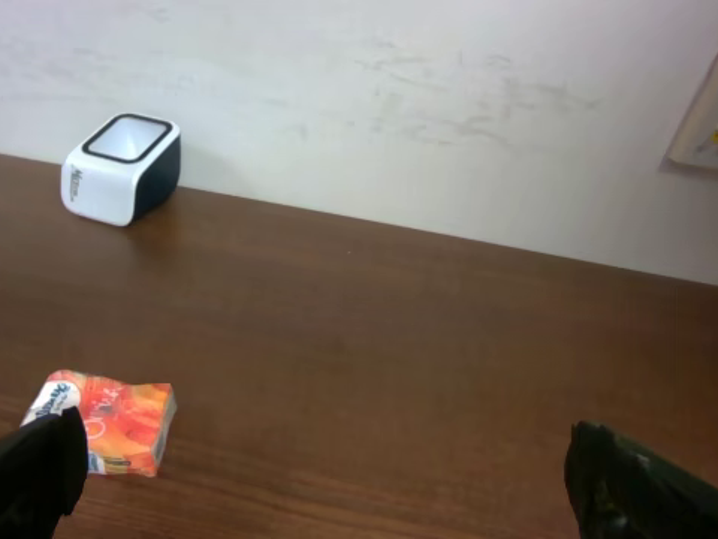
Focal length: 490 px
**Question:** Find the distance between the wall located at [440, 90] and the camera. Answer in a sentence.
**Answer:** That's 21.9 in.

**Question:** From where the camera stands, is the surface at [272, 306] or the surface at [645, 319] closer? Tell me briefly.
**Answer:** The surface at [272, 306], I think.

**Question:** Not the pixel distance, the real one: how far is the surface at [252, 195] from the surface at [219, 56]? Tell me briefly.
**Answer:** Around 6.7 in.

**Question:** Which of these two is further from the camera: the surface at [166, 205], the surface at [504, 430]? Answer in a sentence.
**Answer:** It would be the surface at [166, 205].

**Question:** Report the depth value at the surface at [219, 56]. Tell me briefly.
**Answer:** 21.5 in from the camera.

**Question:** What distance is there between the surface at [645, 319] and the wall located at [440, 90]? Tell me briefly.
**Answer:** Roughly 13.0 in.

**Question:** What's the distance to the surface at [45, 71] from the camera position? Tell me briefly.
**Answer:** 21.9 in from the camera.

